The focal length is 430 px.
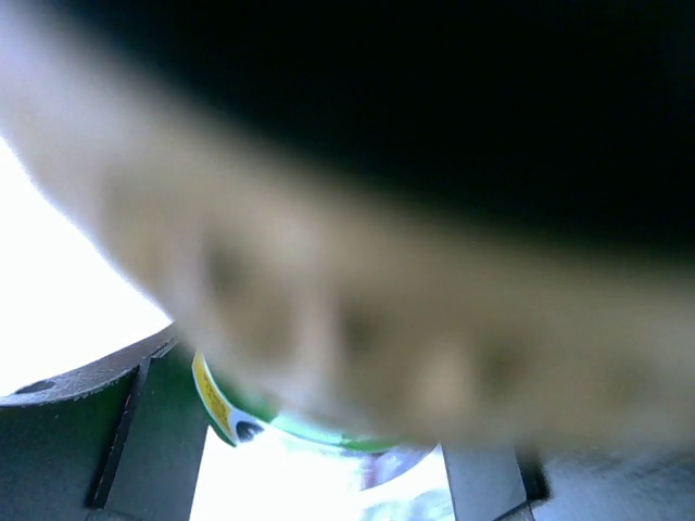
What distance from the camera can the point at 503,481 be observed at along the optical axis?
3.0 cm
